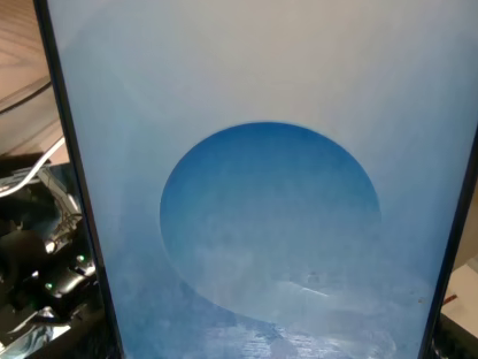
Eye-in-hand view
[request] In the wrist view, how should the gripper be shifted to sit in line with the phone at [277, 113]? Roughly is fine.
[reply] Right: 0 inches, up: 2 inches.
